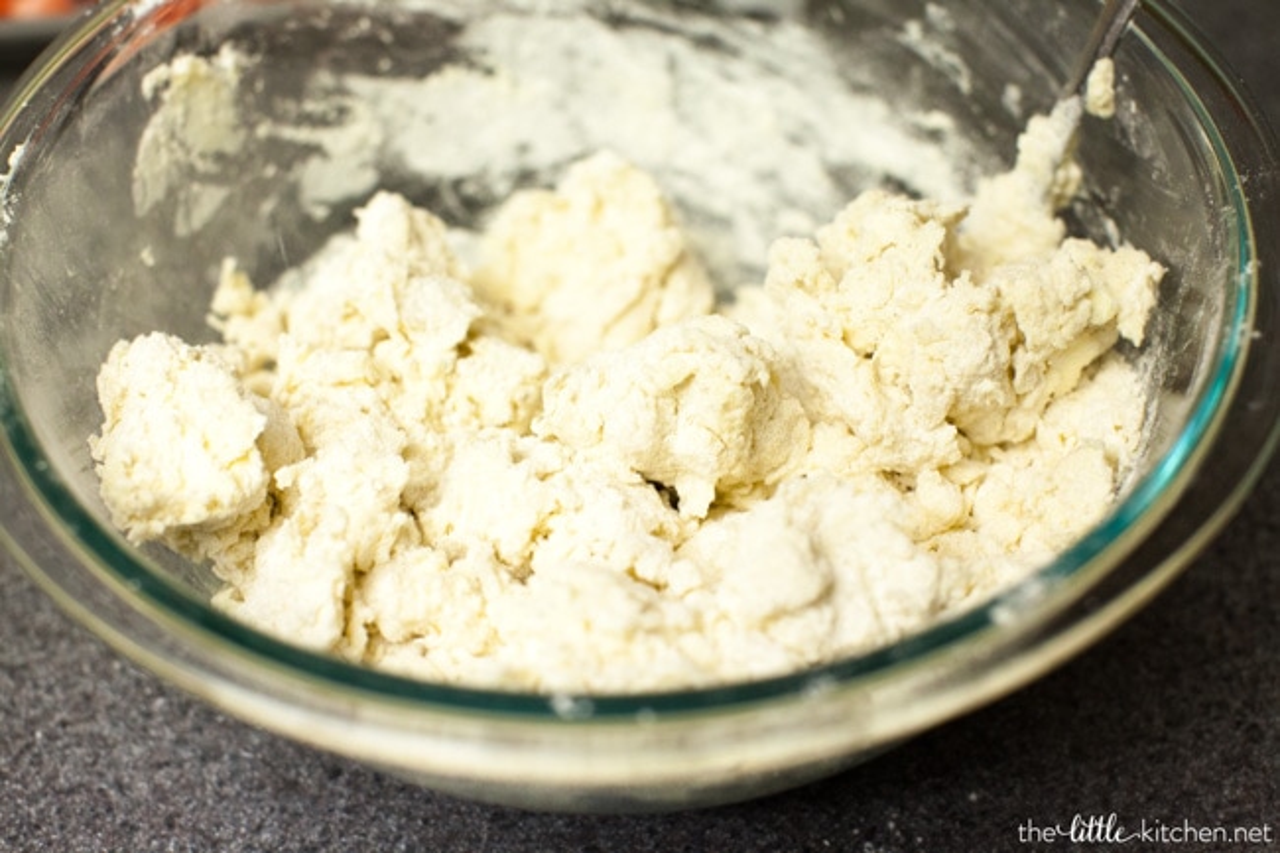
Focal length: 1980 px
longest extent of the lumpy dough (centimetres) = 20
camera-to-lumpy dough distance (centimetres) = 36
